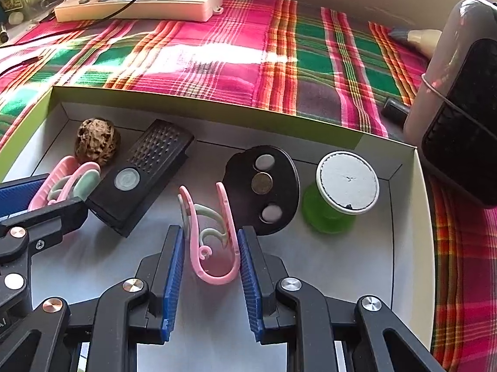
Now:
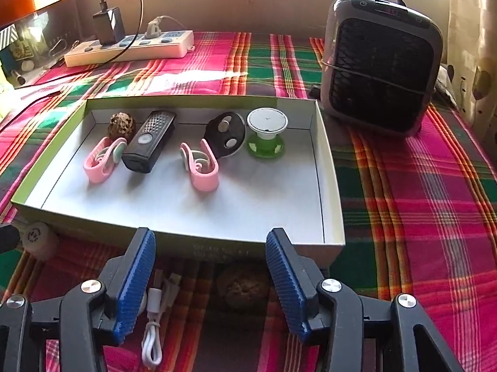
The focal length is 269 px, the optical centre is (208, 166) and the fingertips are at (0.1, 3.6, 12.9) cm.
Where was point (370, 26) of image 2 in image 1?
out of view
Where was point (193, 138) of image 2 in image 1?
[211, 173]
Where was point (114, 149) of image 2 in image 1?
[76, 183]
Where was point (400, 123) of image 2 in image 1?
[490, 195]
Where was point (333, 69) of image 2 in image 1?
[443, 102]
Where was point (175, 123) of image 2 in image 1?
[189, 149]
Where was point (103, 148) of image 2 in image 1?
[63, 176]
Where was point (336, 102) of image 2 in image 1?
[430, 146]
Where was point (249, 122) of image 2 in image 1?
[320, 185]
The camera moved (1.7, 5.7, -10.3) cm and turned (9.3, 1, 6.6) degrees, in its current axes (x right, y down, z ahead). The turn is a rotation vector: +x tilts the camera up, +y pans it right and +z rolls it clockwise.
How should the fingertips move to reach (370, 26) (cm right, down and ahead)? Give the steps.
In image 1: out of view, so can't triangulate
Depth by eye ~ 17.7 cm
Right of the camera ~ 14.0 cm
Down from the camera ~ -12.1 cm
From the fingertips = (right, down, depth) - fingertips = (14.0, -12.1, 17.7) - (0.1, 3.6, 12.9) = (13.9, -15.7, 4.8) cm
Between the fingers? no
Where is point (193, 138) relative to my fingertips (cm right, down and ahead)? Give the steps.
In image 1: (211, 173)
Lens distortion: small
With the camera's turn undone = (211, 173) rotated by (-9.3, -1, -6.6) degrees = (210, 217)
Parallax in y = 217 - 138 = 79 px
Pixels from centre = 217 - 166 = 51 px
Depth = (focal length * move down - pixels from centre * move ahead) / parallax = (269 * 5.7 - 51 * (-10.3)) / 79 = (1533.3 - (-525.3)) / 79 = 2058.6 / 79 = 26.1 cm
Right of the camera = (x - centre x) * depth / focal length = (193 - 208) * 26.1 / 269 = -1.5 cm
Down from the camera = (y - centre y) * depth / focal length = (138 - 166) * 26.1 / 269 = -2.7 cm
From the fingertips = (right, down, depth) - fingertips = (-1.5, -2.7, 26.1) - (0.1, 3.6, 12.9) = (-1.6, -6.3, 13.2) cm
Between the fingers? no
